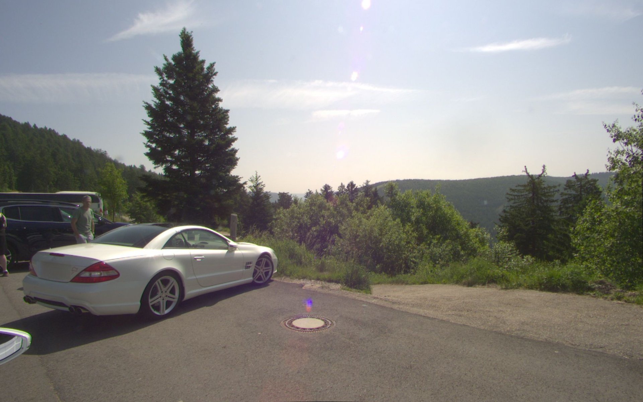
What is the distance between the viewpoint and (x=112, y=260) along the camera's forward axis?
4.15 m

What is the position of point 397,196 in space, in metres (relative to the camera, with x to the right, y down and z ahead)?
(3.99, -0.56, 17.26)

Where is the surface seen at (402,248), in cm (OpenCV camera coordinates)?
(337, 166, 1369)

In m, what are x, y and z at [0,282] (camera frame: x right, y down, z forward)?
(-6.44, 1.45, 6.59)

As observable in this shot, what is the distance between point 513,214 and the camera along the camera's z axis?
51.1 meters

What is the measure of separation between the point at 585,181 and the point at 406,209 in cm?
4578

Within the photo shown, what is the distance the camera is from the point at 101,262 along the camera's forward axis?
13.4 ft

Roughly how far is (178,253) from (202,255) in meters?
0.49

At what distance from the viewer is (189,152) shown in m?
18.5

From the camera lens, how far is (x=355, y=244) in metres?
15.3

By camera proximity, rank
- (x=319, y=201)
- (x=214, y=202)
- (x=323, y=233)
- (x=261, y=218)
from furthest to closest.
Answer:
1. (x=261, y=218)
2. (x=319, y=201)
3. (x=323, y=233)
4. (x=214, y=202)

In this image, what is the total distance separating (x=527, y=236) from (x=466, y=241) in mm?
39983

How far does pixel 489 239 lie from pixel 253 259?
630 inches

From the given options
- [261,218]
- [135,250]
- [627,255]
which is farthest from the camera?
[261,218]

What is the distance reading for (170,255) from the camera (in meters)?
4.88

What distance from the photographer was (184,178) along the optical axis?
59.1 ft

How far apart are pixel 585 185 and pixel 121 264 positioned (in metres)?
60.0

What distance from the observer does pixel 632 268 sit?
35.0ft

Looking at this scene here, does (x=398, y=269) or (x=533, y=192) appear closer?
(x=398, y=269)

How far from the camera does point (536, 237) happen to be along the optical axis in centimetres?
4786

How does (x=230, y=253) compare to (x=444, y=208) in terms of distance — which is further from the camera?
(x=444, y=208)

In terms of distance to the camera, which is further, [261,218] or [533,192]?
[533,192]

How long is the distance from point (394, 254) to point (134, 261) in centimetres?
1151
